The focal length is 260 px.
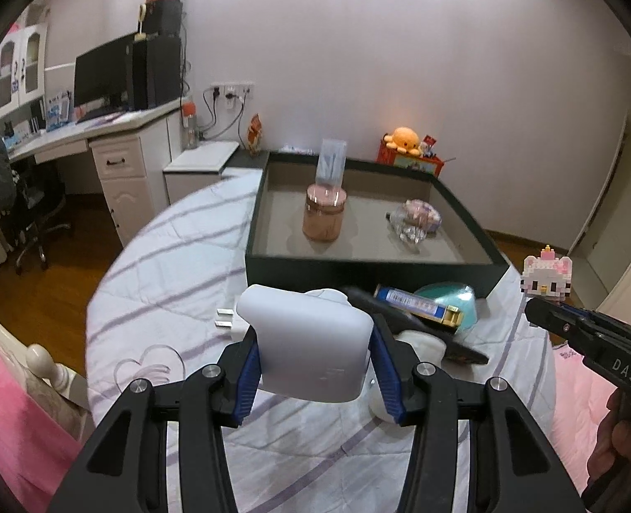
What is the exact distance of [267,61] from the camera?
1.02 meters

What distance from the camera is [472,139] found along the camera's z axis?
4.233 ft

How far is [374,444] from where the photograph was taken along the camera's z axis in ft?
0.46

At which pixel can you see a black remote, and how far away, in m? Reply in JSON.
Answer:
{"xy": [409, 327], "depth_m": 0.176}

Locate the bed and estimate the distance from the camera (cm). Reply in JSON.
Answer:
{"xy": [164, 273], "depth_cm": 22.8}

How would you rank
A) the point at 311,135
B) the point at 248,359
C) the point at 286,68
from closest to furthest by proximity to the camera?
the point at 248,359, the point at 286,68, the point at 311,135

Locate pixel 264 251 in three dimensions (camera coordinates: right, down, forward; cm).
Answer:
(-5.5, -0.6, 27.4)

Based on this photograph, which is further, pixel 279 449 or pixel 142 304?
pixel 142 304

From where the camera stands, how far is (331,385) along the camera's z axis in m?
0.10

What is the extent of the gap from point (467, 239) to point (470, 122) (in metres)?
1.43

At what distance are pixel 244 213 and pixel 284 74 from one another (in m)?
1.16

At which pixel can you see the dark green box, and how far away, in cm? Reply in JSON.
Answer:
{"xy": [363, 275], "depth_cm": 21.1}

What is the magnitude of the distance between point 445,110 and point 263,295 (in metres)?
1.61

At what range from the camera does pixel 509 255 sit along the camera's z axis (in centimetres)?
166.7

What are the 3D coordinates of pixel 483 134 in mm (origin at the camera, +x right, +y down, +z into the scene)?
(1098, -794, 1258)

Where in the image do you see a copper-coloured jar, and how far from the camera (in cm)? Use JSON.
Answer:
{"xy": [323, 214], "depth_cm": 27.3}

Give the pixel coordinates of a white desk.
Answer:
(93, 140)

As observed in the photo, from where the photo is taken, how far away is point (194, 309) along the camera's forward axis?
0.674ft

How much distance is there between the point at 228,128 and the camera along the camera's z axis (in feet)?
4.10

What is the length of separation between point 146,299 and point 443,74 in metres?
1.62

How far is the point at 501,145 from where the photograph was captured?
50.77 inches

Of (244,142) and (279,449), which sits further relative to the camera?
(244,142)

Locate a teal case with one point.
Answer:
(452, 300)
